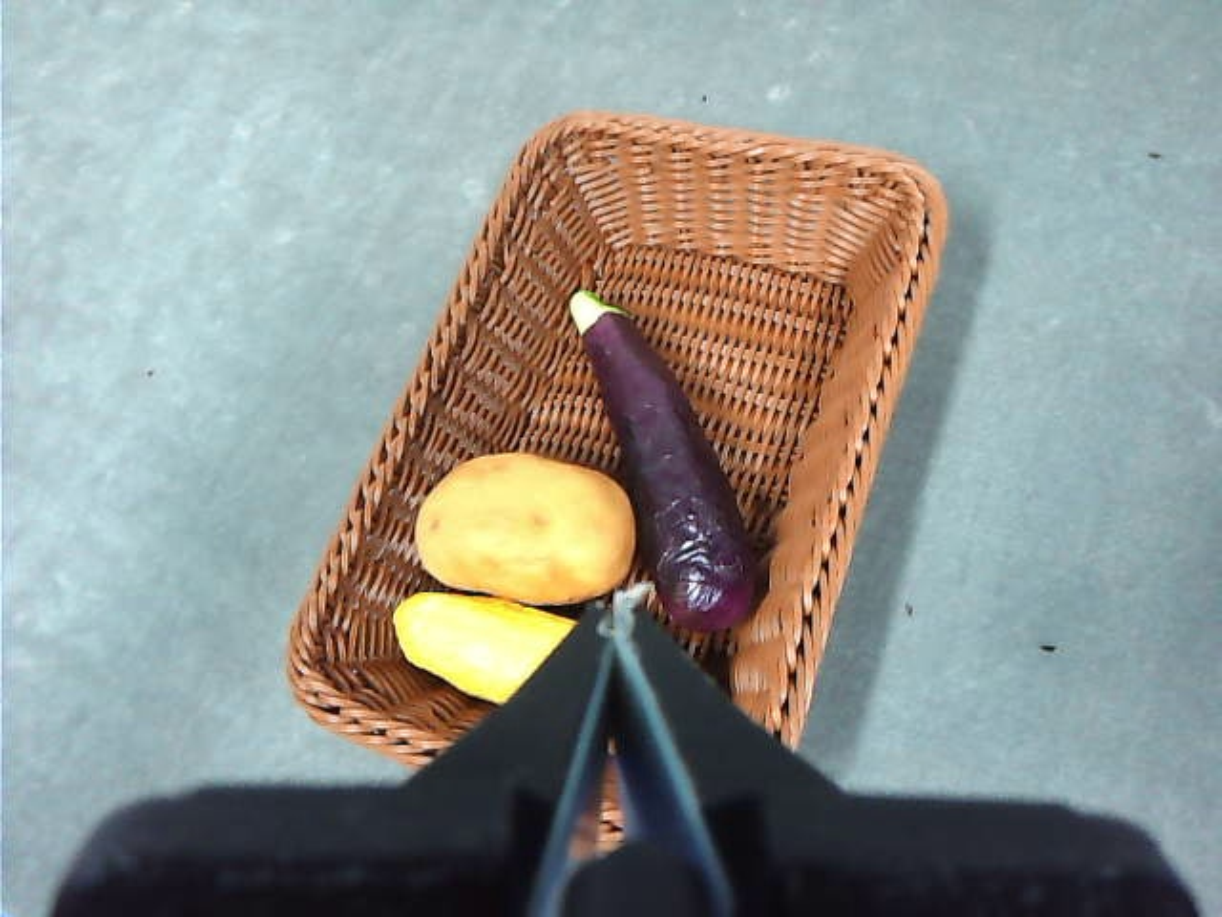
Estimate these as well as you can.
(1) Is the dark purple vegetable at (697, 554) or the basket at (770, 258) the nearer one?
Solution: The dark purple vegetable
(2) Camera-to-potato at (520, 526) range? No need to be exact.
Solution: Around 32 cm
(3) How wide is the dark purple vegetable at (697, 554), so I know how far to open the claw? No need to be exact.
Solution: Around 4 cm
(4) How long is the potato at (520, 526) in reality? No need to be exact.
Solution: Around 9 cm
